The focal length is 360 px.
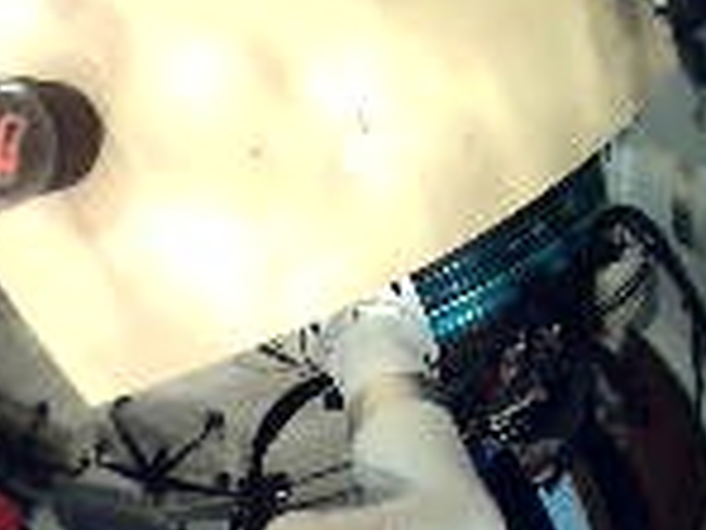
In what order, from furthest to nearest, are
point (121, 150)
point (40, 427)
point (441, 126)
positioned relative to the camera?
1. point (40, 427)
2. point (441, 126)
3. point (121, 150)

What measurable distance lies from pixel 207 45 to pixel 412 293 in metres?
0.34

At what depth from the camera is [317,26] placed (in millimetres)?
309

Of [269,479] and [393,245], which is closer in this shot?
[393,245]

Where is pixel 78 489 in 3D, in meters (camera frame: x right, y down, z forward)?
(-0.720, 0.720, 0.744)

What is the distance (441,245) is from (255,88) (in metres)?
0.24

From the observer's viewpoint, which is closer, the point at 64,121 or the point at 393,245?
the point at 64,121

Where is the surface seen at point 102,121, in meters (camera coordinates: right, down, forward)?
(-0.229, -0.153, 0.281)

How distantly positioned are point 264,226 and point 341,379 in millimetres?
191

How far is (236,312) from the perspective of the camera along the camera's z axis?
1.254 ft

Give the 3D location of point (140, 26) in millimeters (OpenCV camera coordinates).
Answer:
(-168, -237, 263)

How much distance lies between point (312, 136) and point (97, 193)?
0.23 m

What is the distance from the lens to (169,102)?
295 mm

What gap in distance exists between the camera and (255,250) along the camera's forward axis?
1.193 feet

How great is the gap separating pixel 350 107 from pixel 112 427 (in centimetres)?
163.0

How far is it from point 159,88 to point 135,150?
0.07m

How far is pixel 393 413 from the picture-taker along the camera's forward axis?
314 millimetres

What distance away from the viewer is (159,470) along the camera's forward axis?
48.02 inches

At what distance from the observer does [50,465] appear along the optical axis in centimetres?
126.7

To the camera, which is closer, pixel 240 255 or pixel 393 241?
pixel 240 255

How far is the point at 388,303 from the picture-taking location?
45.2cm

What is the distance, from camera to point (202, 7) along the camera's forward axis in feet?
0.90

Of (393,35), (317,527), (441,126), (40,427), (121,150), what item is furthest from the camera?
(40,427)
